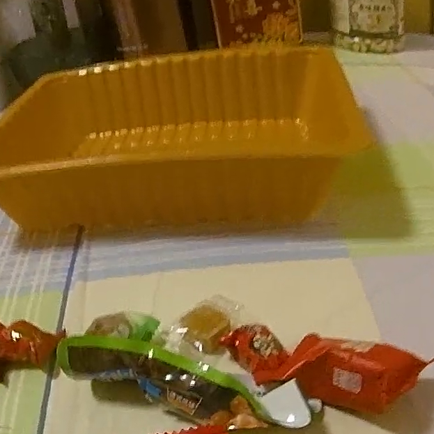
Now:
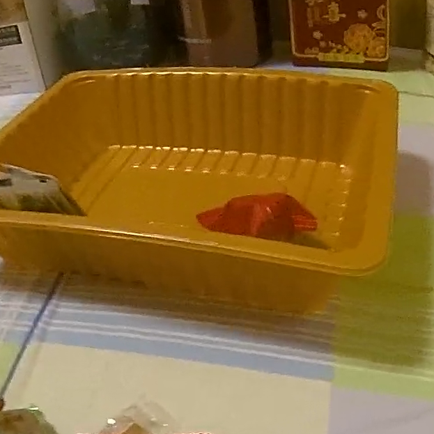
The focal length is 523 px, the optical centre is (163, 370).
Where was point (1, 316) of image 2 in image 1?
[34, 274]
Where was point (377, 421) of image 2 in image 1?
[398, 276]
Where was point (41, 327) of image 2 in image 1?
[78, 272]
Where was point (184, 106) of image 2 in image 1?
[153, 89]
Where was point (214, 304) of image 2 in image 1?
[231, 225]
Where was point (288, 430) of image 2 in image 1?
[332, 294]
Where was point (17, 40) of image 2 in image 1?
out of view
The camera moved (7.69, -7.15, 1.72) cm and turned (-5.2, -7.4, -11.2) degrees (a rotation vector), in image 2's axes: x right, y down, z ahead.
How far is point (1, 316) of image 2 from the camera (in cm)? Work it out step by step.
Same point in image 1: (34, 274)
Lens distortion: too large to triangulate
Depth by eye ≈ 31.8 cm
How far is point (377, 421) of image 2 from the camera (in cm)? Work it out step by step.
Same point in image 1: (398, 276)
Lens distortion: too large to triangulate
Depth by eye ≈ 23.2 cm
